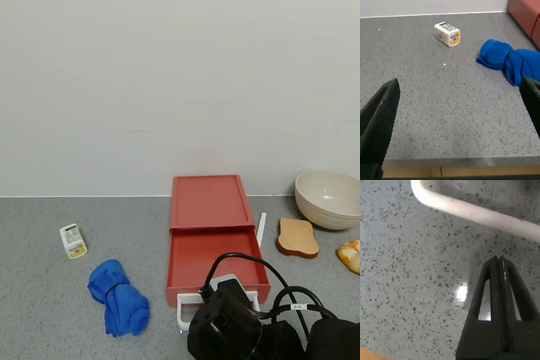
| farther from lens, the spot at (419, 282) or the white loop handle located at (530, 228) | The spot at (419, 282) |
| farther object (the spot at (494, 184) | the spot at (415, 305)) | The spot at (415, 305) |
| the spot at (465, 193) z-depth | 5.7 inches |
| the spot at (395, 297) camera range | 6.9 inches |
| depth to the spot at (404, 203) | 6.4 inches |
